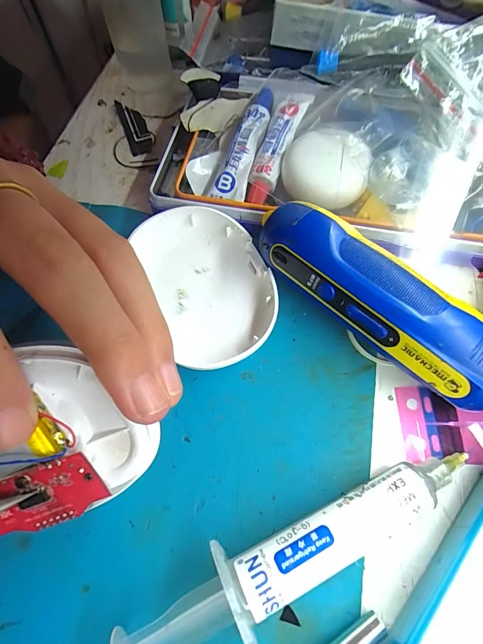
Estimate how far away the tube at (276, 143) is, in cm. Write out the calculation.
Opposite edges: (299, 93), (250, 203)
True size ≈ 6.7 cm
Size in pixels = sqrt((299 - 250)^2 + (203 - 93)^2) = 120 px
Focal length ≈ 340 px
Depth = focal length * true size / size in pixels = 340 * 6.7 / 120 = 19.0 cm
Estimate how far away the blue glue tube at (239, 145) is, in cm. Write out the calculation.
Opposite edges: (263, 88), (225, 199)
True size ≈ 6.7 cm
Size in pixels = sqrt((263 - 225)^2 + (199 - 88)^2) = 117 px
Depth = focal length * true size / size in pixels = 340 * 6.7 / 117 = 19.5 cm
